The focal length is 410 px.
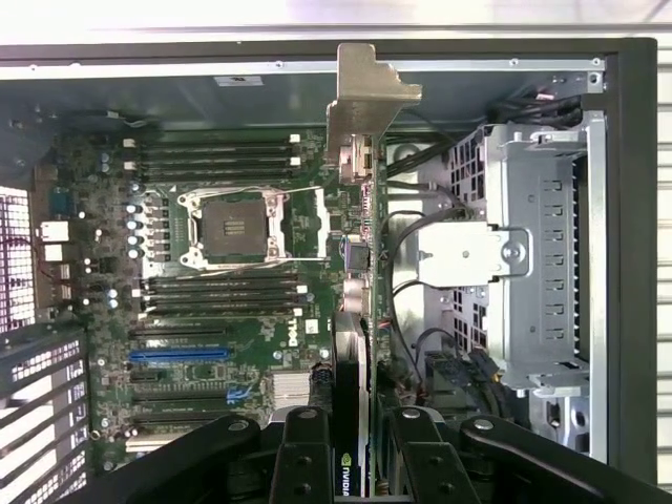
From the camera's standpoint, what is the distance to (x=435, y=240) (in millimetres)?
310

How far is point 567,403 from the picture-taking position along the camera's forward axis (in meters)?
0.295

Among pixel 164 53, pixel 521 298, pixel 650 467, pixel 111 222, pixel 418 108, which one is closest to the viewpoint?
pixel 164 53

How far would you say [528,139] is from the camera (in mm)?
255

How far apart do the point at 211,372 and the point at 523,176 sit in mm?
318

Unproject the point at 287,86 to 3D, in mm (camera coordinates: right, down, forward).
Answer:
(-31, -111, 269)

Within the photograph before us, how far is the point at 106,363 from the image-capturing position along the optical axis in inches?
15.15

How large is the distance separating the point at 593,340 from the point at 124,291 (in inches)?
14.93

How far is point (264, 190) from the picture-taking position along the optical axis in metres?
0.383

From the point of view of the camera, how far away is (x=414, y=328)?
0.405 meters

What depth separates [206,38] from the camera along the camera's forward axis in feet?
1.294

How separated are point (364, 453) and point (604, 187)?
0.718 ft

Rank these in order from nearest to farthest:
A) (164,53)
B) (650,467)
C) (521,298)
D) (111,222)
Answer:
(164,53), (650,467), (521,298), (111,222)

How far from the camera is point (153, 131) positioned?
37.5cm

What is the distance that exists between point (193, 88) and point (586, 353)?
13.45 inches

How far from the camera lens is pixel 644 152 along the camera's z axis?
0.245 meters

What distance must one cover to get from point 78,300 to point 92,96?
0.196 m

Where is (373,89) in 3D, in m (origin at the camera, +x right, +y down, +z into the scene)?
(0.011, -0.048, 0.119)

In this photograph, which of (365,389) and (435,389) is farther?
(435,389)

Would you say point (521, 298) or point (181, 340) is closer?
point (521, 298)

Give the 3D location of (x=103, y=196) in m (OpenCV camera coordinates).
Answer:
(-0.214, -0.055, 0.380)

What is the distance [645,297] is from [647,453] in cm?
9.6

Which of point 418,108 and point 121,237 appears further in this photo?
point 121,237
